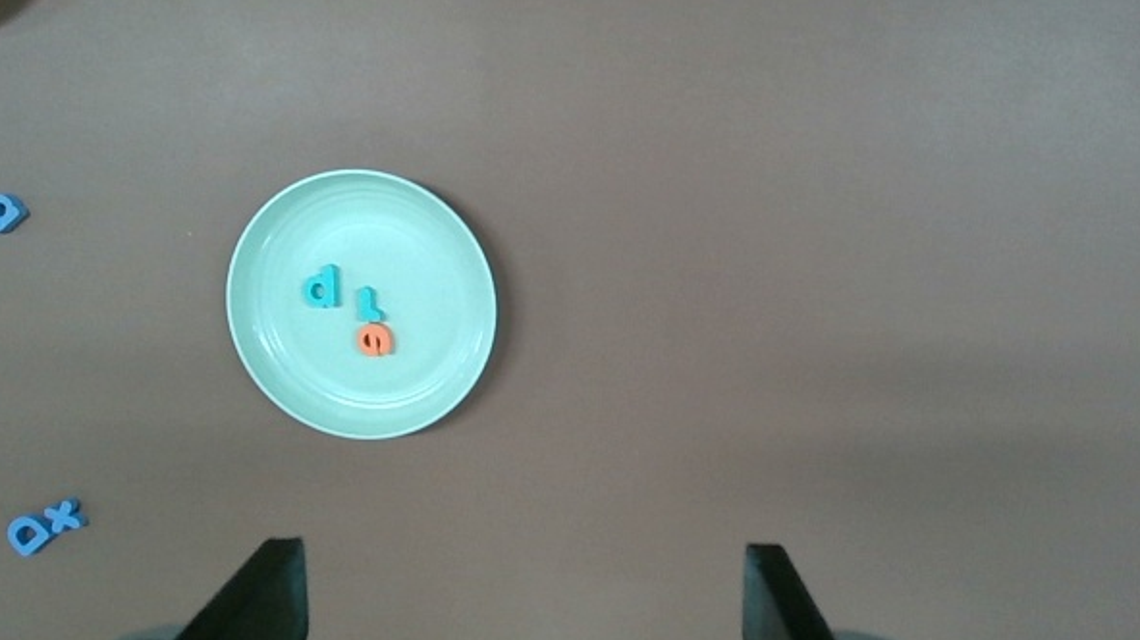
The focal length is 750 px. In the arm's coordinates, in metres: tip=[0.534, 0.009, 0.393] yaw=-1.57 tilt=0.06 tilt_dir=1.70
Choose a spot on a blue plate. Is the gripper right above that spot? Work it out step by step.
Blue plate: at (394, 241)
Spot straight below the gripper: (591, 302)
Error right in the image ≈ -0.146 m
Error up in the image ≈ 0.047 m
Image right, in the arm's axes = (cos(yaw), sin(yaw)) = (cos(-1.57), sin(-1.57)) = (0.001, -1.000)
Image up, in the arm's axes = (-sin(yaw), cos(yaw)) = (1.000, 0.001)
Move = error right × image right + error up × image up = -0.146 × (0.001, -1.000) + 0.047 × (1.000, 0.001) = (0.047, 0.146) m
New position = tip + move = (0.534, 0.009) + (0.047, 0.146) = (0.581, 0.155) m
Distance to move = √(0.047² + 0.146²) = 0.153 m
Lined up (within 0.02 m)? 0.153 ≥ 0.02, so no
